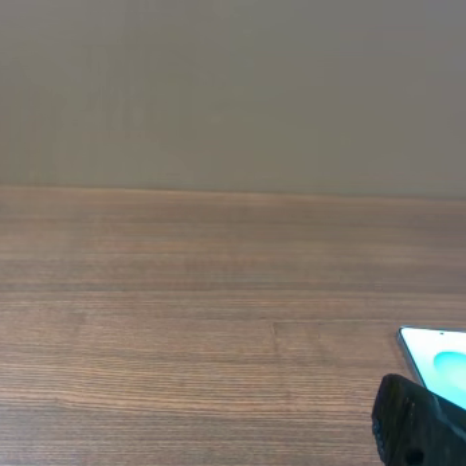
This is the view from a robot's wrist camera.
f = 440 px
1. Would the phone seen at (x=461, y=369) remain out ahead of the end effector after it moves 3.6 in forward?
yes
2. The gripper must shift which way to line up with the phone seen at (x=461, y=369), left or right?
right
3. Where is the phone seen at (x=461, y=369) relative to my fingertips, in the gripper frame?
8.7 in to the right / 6.2 in down / 7.1 in forward
